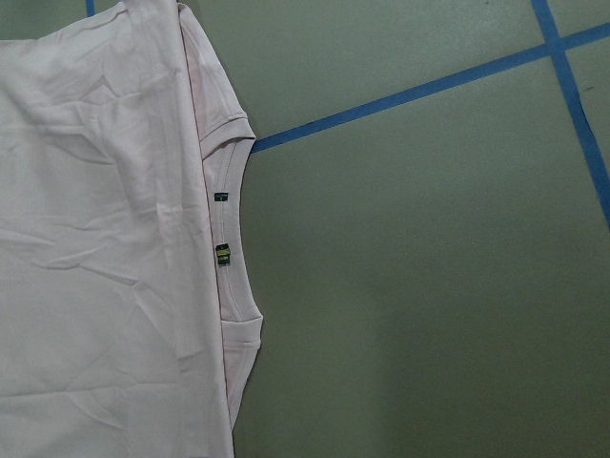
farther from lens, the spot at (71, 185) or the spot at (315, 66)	The spot at (71, 185).
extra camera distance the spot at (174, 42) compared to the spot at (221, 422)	7.7 cm.
